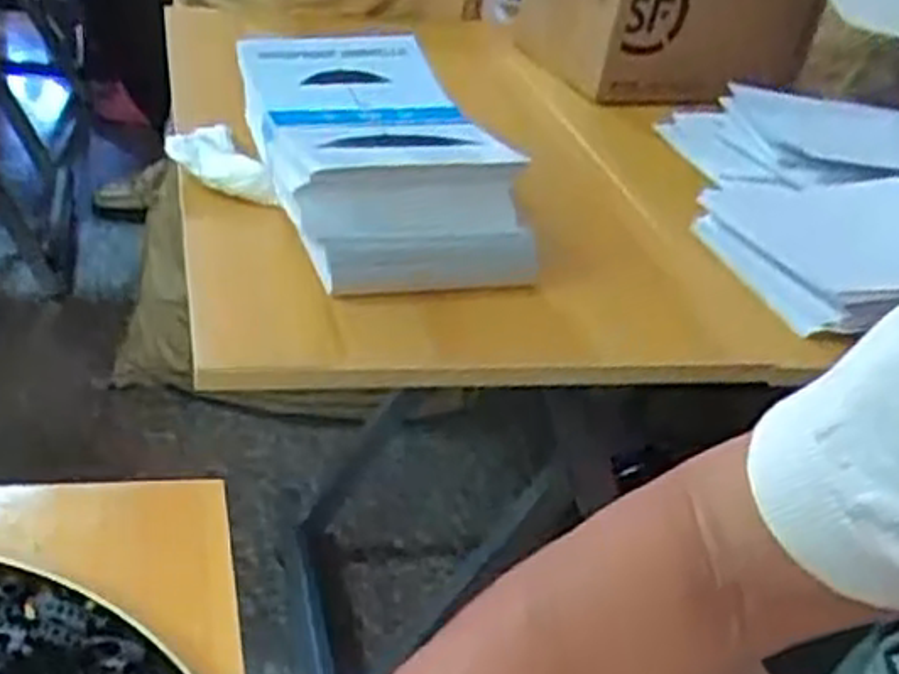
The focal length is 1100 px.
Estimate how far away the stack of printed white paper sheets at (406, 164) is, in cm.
64.5
